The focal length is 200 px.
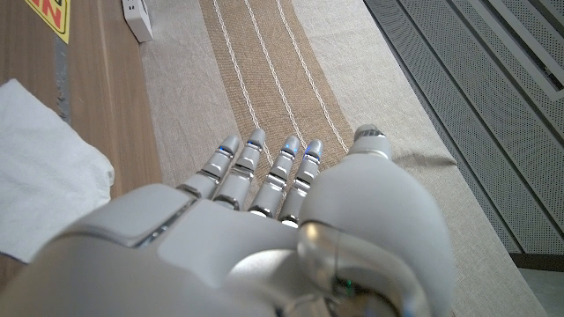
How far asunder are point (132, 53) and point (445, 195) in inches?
38.21

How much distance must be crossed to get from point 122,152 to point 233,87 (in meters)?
0.344

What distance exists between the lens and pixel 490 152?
3.556 ft

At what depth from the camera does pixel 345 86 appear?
644 mm

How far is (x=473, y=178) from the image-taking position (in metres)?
1.186

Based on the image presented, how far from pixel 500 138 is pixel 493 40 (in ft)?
1.508

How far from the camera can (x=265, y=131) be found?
568 millimetres

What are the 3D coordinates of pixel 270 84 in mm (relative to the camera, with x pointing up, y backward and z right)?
(233, -615, -50)

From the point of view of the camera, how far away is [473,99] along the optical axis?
1.085m

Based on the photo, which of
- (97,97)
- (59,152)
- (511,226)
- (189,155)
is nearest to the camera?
(59,152)

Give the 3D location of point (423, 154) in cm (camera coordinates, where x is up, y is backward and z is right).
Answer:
(3.0, -59.0, 41.4)

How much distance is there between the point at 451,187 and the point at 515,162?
811 millimetres

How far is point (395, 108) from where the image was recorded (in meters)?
0.641

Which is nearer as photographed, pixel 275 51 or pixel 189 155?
pixel 189 155

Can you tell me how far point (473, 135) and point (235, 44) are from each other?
1.352m

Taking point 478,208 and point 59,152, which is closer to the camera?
point 59,152

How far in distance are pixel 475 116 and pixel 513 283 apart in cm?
91.6

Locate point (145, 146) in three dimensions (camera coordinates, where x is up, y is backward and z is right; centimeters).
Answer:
(4.0, -45.9, -32.8)

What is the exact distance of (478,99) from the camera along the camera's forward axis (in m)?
1.066

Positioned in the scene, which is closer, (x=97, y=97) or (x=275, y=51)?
(x=97, y=97)

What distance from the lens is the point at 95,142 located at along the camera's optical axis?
0.298 metres

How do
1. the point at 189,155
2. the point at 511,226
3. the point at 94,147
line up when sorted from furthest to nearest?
the point at 511,226 → the point at 189,155 → the point at 94,147

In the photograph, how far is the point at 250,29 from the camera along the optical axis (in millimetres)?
670
